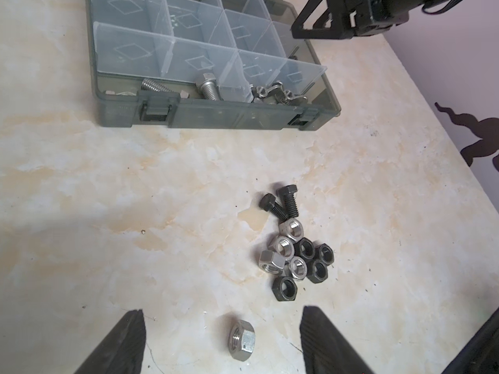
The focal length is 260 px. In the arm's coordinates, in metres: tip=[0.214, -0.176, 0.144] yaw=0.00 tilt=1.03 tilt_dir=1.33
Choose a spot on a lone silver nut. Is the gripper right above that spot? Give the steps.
Lone silver nut: pixel (241, 338)
Going straight down, the gripper lands at: (151, 332)
Error right in the picture ≈ 0.067 m
Error up in the picture ≈ -0.004 m
Picture right, in the arm's axes = (cos(yaw), sin(yaw)) = (cos(0.00), sin(0.00)) = (1.000, 0.000)
Picture up, in the arm's axes = (-sin(yaw), cos(yaw)) = (0.000, 1.000)
Move = error right × picture right + error up × picture up = 0.067 × (1.000, 0.000) + (-0.004) × (0.000, 1.000) = (0.067, -0.004) m
Goal = tip + move = (0.214, -0.176) + (0.067, -0.004) = (0.281, -0.180) m
Length of the move = √(0.067² + (-0.004)²) = 0.067 m
Lined up (within 0.02 m)? 0.067 ≥ 0.02, so no
